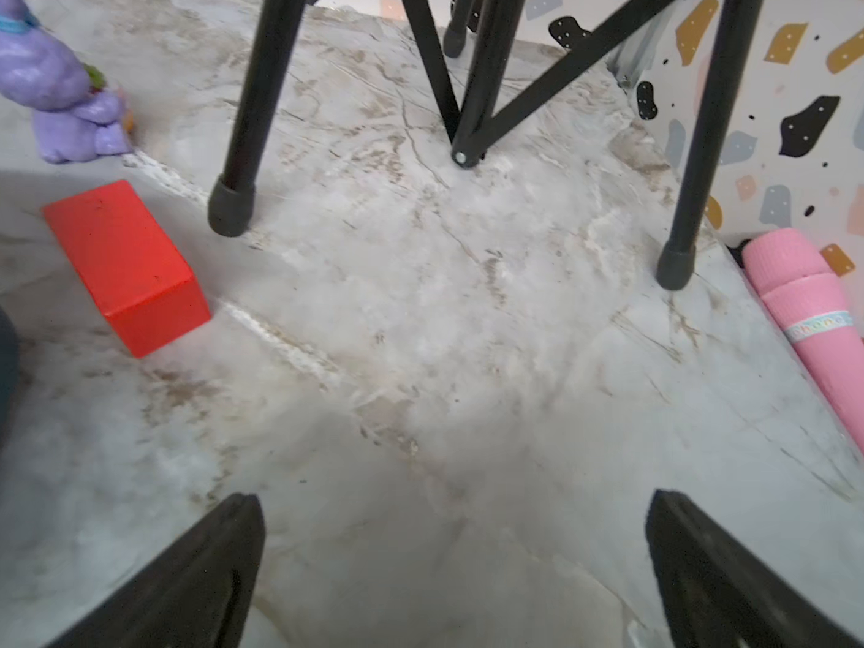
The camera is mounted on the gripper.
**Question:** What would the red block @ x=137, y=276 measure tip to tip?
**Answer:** 6.2 cm

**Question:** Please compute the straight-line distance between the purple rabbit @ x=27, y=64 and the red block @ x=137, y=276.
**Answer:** 10.4 cm

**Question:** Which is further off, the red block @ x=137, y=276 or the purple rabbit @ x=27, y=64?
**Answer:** The purple rabbit

